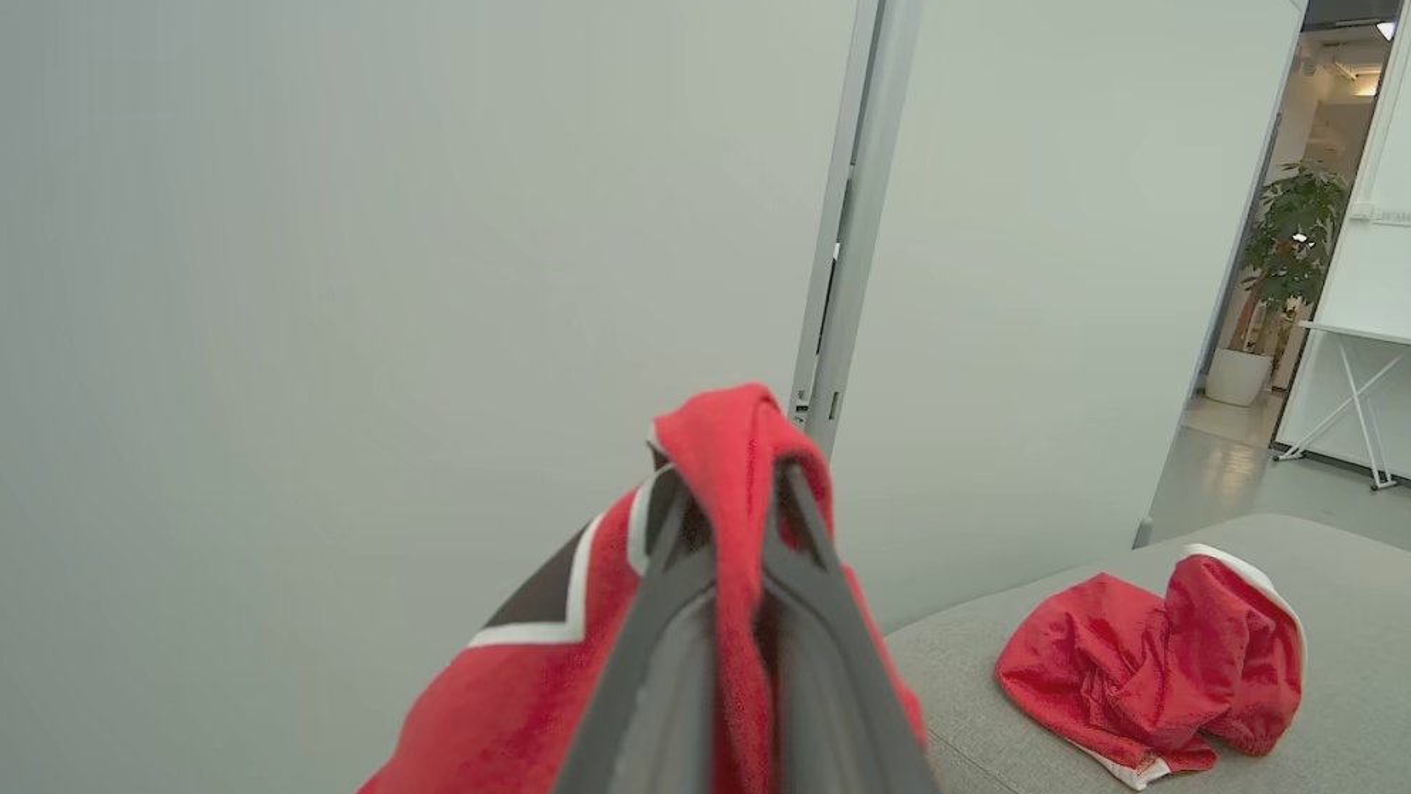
300 mm wide hole, the clothing near (1142, 672) pass or not
Yes.
what is distance of the clothing near (1142, 672) to the camera
Give it in millimetres.
471 mm.
